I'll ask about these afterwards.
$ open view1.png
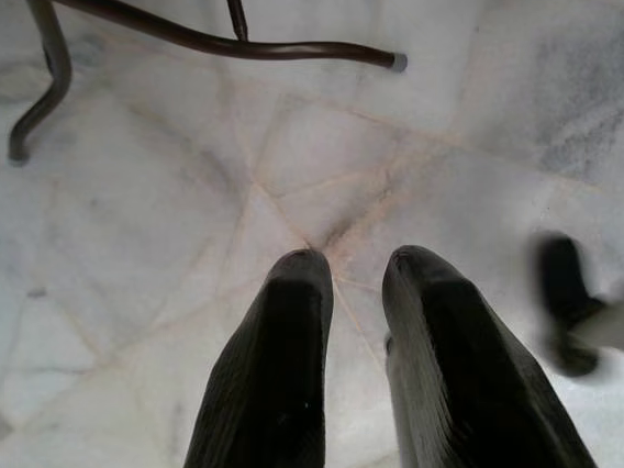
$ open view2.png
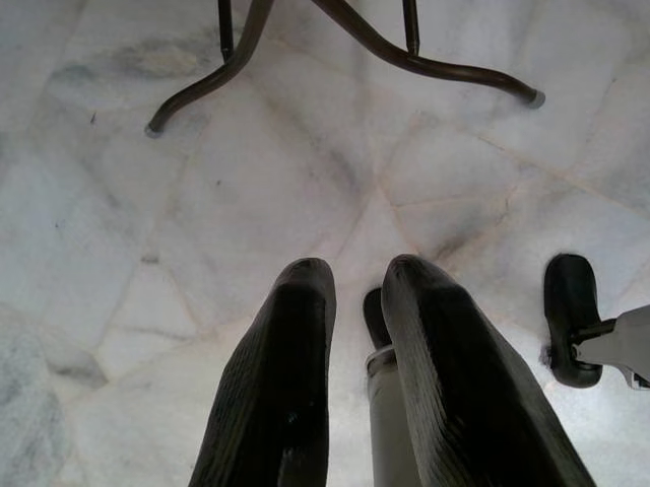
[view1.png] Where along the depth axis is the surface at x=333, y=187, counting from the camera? 0.671 m
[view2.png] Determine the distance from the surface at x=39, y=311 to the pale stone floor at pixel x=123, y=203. 0.250 m
